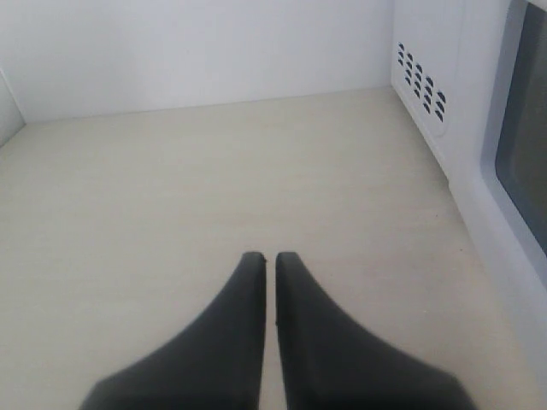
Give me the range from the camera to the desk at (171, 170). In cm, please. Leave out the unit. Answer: 51.4
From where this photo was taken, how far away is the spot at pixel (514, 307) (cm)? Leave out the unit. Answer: 29.5
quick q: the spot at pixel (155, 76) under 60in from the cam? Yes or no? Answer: Yes.
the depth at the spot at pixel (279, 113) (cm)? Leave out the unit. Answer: 61.7
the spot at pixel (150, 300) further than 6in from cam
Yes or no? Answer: Yes.
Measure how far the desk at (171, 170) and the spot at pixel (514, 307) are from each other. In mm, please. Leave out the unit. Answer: 379
